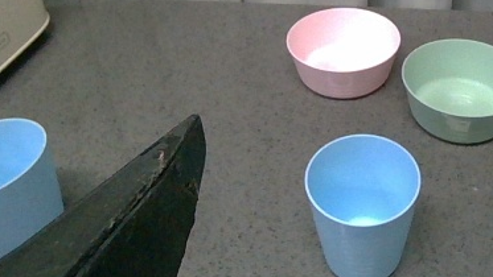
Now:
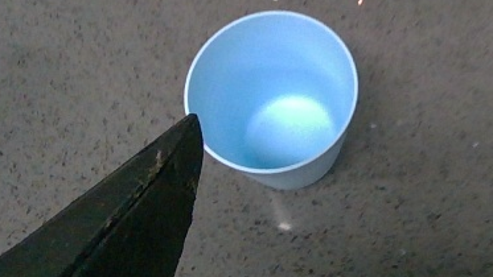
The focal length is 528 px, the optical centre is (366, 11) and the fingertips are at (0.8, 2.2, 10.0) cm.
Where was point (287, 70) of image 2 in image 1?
[366, 188]
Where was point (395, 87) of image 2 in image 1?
[443, 218]
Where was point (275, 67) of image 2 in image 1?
[358, 185]
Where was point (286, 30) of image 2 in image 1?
[370, 150]
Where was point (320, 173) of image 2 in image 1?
[386, 268]
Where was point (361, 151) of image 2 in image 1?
[417, 262]
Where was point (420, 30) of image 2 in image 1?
[461, 180]
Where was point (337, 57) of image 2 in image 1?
[406, 169]
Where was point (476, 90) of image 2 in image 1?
out of view
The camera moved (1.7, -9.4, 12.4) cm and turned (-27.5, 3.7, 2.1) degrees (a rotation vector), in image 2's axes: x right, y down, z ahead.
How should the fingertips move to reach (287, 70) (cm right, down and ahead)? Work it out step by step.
In image 1: (366, 188)
Lens distortion: small
With the camera's turn undone = (366, 188) rotated by (27.5, -3.7, -2.1) degrees = (334, -72)
Parallax in y = -72 - 70 = -142 px
Pixels from centre = -72 - 11 = -83 px
Depth = (focal length * move down - pixels from centre * move ahead) / parallax = (528 * (-9.4) - (-83) * 12.4) / (-142) = (-4963.2 - (-1029.2)) / (-142) = -3934 / (-142) = 27.7 cm
Right of the camera = (x - centre x) * depth / focal length = (287 - 366) * 27.7 / 528 = -4.1 cm
Down from the camera = (y - centre y) * depth / focal length = (70 - 11) * 27.7 / 528 = 3.1 cm
Offset = (right, down, depth) - fingertips = (-4.1, 3.1, 27.7) - (0.8, 2.2, 10.0) = (-4.9, 0.9, 17.7) cm
If I closed now, would that point be between the fingertips? no
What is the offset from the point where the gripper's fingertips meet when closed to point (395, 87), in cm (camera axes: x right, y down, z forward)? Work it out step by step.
In image 1: (443, 218)
Lens distortion: small
With the camera's turn undone = (443, 218) rotated by (27.5, -3.7, -2.1) degrees = (407, -48)
Parallax in y = -48 - 87 = -135 px
Pixels from centre = -48 - 11 = -59 px
Depth = (focal length * move down - pixels from centre * move ahead) / parallax = (528 * (-9.4) - (-59) * 12.4) / (-135) = (-4963.2 - (-731.6)) / (-135) = -4231.6 / (-135) = 31.3 cm
Right of the camera = (x - centre x) * depth / focal length = (395 - 366) * 31.3 / 528 = 1.7 cm
Down from the camera = (y - centre y) * depth / focal length = (87 - 11) * 31.3 / 528 = 4.5 cm
Offset = (right, down, depth) - fingertips = (1.7, 4.5, 31.3) - (0.8, 2.2, 10.0) = (0.9, 2.3, 21.3) cm
If I closed now, would that point be between the fingertips? no
